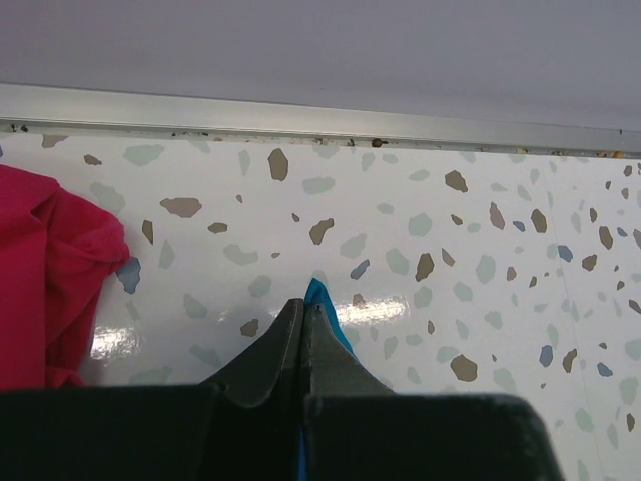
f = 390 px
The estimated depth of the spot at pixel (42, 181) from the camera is 16.3cm.
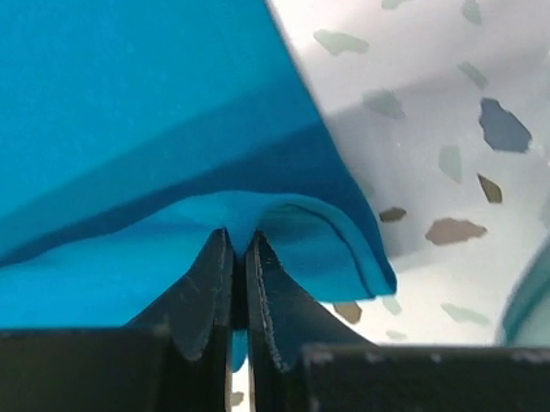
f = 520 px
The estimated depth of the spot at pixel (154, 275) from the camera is 22.4cm.
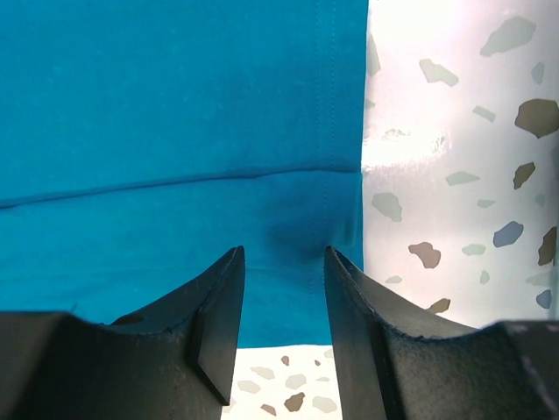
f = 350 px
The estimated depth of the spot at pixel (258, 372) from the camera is 22.2cm.
